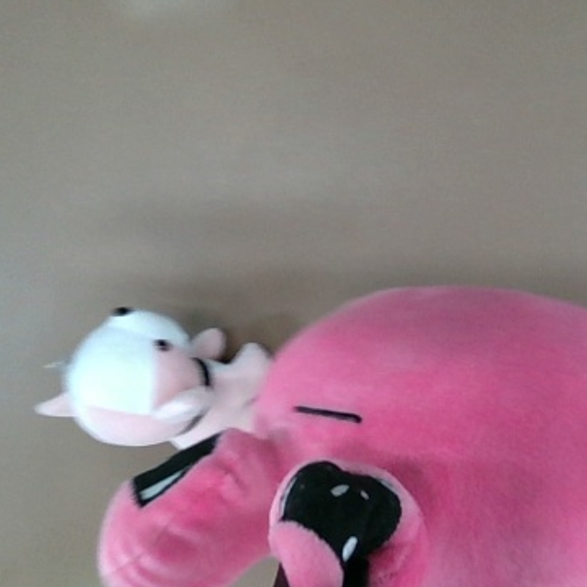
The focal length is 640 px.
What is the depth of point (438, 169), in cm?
49.4
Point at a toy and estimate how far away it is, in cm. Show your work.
Location: (145, 384)
Opposite edges: (136, 445), (170, 320)
Apparent span = √((170 - 136)² + (445 - 320)²) = 130 px
Actual span ≈ 10.4 cm
Depth = focal length × actual span / apparent span = 640 × 10.4 / 130 = 51.2 cm
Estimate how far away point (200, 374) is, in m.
0.545
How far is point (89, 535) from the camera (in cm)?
80.3
